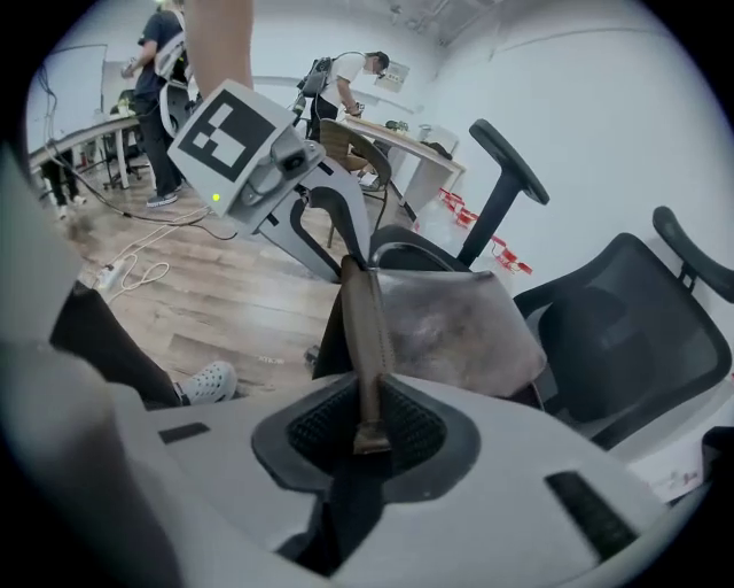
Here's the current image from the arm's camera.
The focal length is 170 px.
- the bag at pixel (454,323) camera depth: 13.5 cm
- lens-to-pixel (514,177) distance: 27.0 cm
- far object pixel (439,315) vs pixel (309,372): Pixel (309,372)
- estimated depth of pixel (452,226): 70.5 cm
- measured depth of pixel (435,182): 152.6 cm
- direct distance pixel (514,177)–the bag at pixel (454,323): 38.9 cm
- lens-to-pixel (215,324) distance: 52.0 cm
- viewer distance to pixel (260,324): 59.7 cm
